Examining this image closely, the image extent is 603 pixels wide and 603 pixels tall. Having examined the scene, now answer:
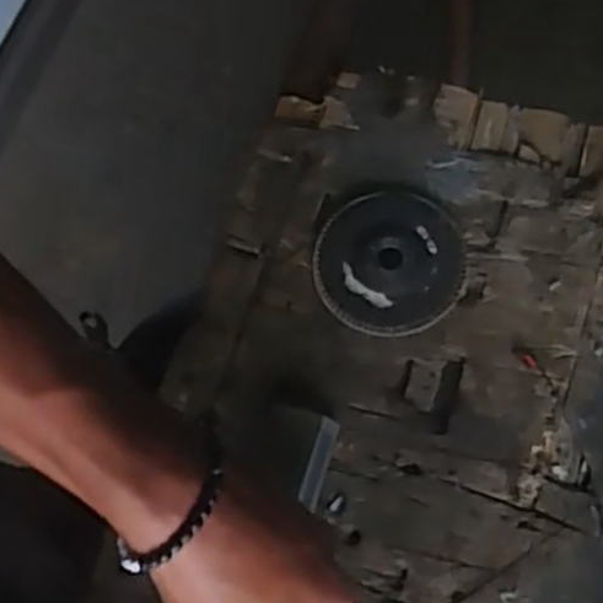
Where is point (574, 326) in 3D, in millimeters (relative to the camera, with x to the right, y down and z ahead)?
(164, 15, 515)

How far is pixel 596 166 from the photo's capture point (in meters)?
0.551

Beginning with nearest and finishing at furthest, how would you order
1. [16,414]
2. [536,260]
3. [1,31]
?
[16,414], [536,260], [1,31]

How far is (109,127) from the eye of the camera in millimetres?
1692

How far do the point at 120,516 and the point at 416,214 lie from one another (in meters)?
0.286

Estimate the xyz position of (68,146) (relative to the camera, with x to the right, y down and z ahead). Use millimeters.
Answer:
(-431, -290, 1673)

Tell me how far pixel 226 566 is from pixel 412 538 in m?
0.165

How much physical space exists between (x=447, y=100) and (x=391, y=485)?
0.857 feet

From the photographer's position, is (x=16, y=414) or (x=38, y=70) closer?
(x=16, y=414)

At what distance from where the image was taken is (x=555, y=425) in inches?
19.53

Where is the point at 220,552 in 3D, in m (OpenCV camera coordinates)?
(-0.031, 0.097, 0.349)

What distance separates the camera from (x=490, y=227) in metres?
0.551

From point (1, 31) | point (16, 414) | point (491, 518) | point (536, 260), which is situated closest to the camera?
point (16, 414)

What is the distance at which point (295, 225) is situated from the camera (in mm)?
568

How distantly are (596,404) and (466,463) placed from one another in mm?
85

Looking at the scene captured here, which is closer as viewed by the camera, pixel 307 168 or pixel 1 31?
pixel 307 168

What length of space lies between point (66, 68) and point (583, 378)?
144.7 centimetres

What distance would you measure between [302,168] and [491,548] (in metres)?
0.269

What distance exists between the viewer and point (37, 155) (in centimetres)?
166.1

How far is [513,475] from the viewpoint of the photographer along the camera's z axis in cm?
48.7

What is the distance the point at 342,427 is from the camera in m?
0.514

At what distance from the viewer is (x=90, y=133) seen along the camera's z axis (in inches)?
66.43

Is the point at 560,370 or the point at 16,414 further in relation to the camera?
the point at 560,370
